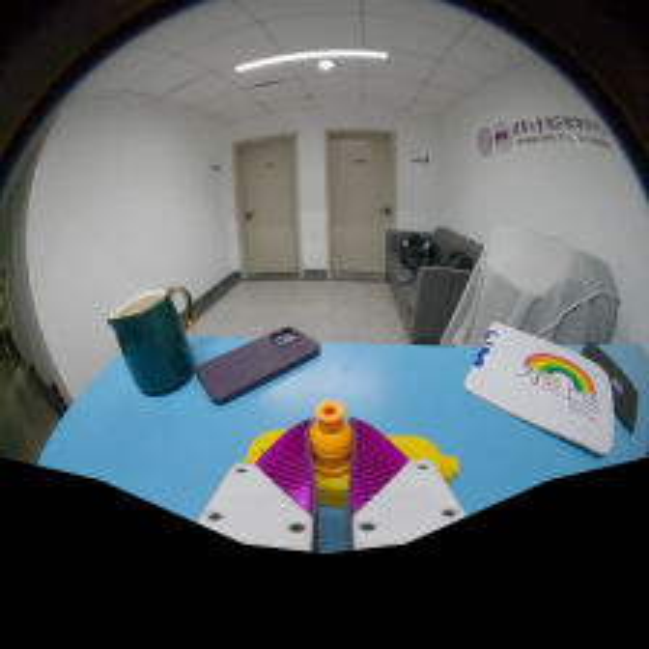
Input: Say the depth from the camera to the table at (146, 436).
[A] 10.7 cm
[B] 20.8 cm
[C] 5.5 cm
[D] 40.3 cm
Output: B
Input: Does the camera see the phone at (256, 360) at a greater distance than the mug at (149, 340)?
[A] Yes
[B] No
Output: A
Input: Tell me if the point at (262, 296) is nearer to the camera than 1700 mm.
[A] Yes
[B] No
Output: B
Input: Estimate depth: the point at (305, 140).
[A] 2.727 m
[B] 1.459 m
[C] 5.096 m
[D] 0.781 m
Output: A
